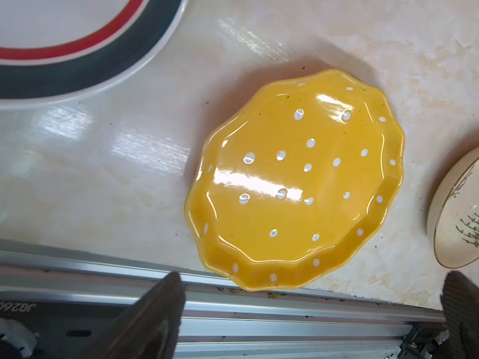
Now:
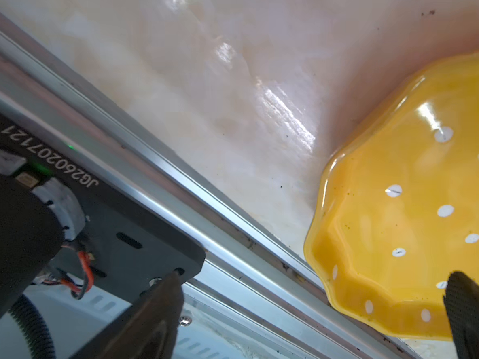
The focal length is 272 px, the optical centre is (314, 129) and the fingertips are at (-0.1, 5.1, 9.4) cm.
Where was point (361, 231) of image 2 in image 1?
[242, 233]
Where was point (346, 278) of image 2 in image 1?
[249, 267]
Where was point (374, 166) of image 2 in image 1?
[223, 192]
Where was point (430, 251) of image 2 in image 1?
[292, 220]
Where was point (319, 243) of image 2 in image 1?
[212, 255]
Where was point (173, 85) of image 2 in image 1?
[67, 210]
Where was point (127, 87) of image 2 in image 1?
[33, 228]
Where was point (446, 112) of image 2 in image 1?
[242, 148]
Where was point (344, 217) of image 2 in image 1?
[223, 231]
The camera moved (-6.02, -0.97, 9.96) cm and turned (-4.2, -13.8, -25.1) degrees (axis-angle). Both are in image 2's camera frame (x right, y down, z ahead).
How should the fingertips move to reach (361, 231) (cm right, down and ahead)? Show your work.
Match in image 1: (242, 233)
Lens distortion: small
Corrected for the turn = (242, 233) rotated by (4.2, 13.8, 25.1) degrees = (278, 183)
Disparity in x = 278 - 361 = -83 px
Pixels from centre = 278 - 314 = -36 px
Depth = (focal length * move right - pixels from centre * move ahead) / disparity = (272 * (-6.02) - (-36) * 9.96) / (-83) = (-1637.44 - (-358.56)) / (-83) = -1278.88 / (-83) = 15.4 cm
Right of the camera ≈ 2.7 cm
Down from the camera ≈ 5.5 cm
From the fingertips = (right, down, depth) - fingertips = (2.7, 5.5, 15.4) - (-0.1, 5.1, 9.4) = (2.8, 0.4, 6.0) cm
Between the fingers? no
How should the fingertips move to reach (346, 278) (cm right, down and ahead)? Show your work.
Match in image 1: (249, 267)
Lens distortion: small
Corrected for the turn = (249, 267) rotated by (4.2, 13.8, 25.1) degrees = (271, 214)
Disparity in x = 271 - 346 = -75 px
Pixels from centre = 271 - 314 = -43 px
Depth = (focal length * move right - pixels from centre * move ahead) / disparity = (272 * (-6.02) - (-43) * 9.96) / (-75) = (-1637.44 - (-428.28)) / (-75) = -1209.16 / (-75) = 16.1 cm
Right of the camera ≈ 1.9 cm
Down from the camera ≈ 8.3 cm
From the fingertips = (right, down, depth) - fingertips = (1.9, 8.3, 16.1) - (-0.1, 5.1, 9.4) = (2.0, 3.2, 6.7) cm
Between the fingers? no
